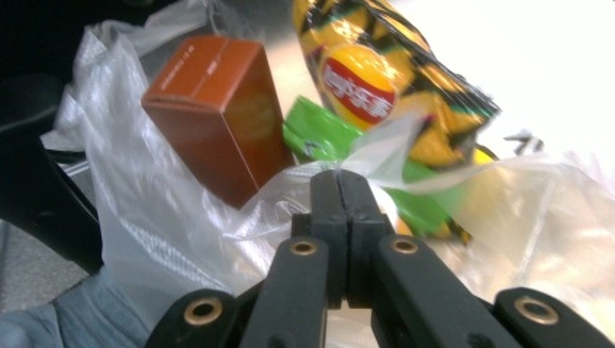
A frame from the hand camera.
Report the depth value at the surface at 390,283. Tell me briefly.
64 millimetres from the camera.
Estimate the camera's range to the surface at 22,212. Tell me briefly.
About 374 millimetres.
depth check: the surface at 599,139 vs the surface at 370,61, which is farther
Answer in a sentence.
The surface at 599,139 is farther.
